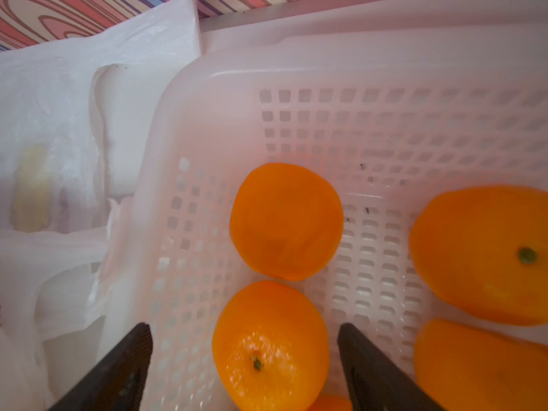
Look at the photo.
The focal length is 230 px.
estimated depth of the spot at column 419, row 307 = 176 mm
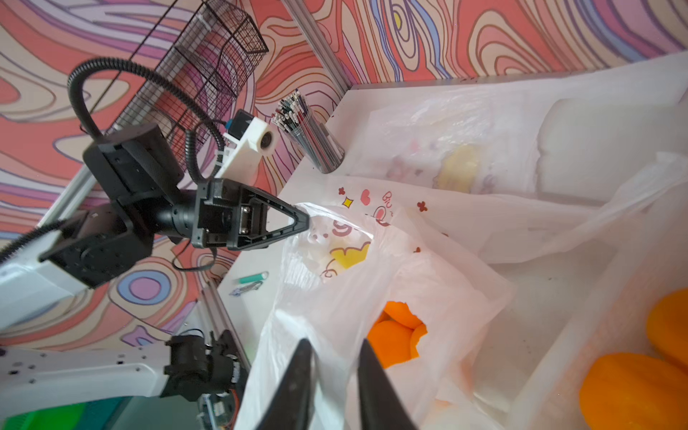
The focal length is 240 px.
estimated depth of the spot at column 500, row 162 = 382 mm
